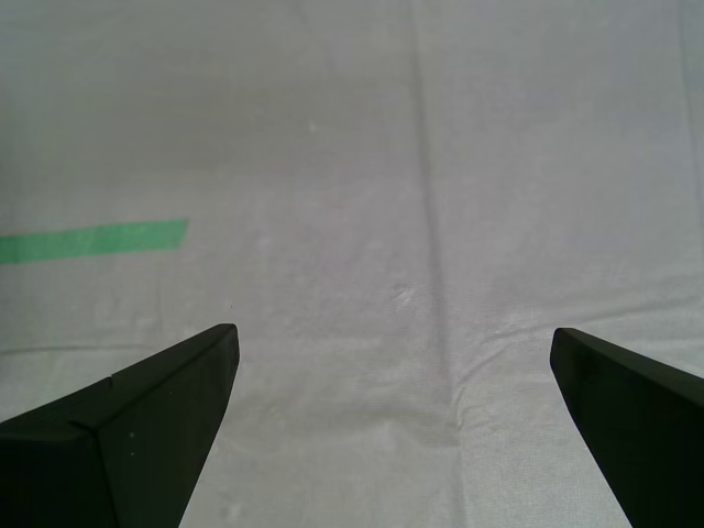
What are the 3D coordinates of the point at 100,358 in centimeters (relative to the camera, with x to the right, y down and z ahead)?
(-17.3, 6.1, 28.2)

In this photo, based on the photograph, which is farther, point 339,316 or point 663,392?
point 339,316

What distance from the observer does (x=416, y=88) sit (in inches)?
11.17

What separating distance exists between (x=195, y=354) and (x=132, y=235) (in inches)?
9.31

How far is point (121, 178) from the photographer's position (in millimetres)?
287

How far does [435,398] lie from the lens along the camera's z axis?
0.28m

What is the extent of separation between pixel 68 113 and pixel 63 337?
6.03 inches

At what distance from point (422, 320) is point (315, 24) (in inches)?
8.34

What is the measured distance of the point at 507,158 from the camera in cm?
28.1

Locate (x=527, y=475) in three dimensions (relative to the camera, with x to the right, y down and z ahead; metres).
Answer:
(0.109, 0.136, 0.273)

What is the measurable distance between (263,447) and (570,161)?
277 millimetres

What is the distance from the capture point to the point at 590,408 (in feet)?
0.30

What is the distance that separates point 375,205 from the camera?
28.2 cm

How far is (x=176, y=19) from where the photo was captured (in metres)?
0.29

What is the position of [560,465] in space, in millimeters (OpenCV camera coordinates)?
(131, 129, 273)

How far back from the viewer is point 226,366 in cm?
9.8

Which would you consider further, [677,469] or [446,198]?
[446,198]

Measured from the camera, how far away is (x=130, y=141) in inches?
11.33

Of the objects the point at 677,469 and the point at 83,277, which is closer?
the point at 677,469

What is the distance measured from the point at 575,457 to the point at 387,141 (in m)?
0.24

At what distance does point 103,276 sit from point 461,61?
28.1 centimetres
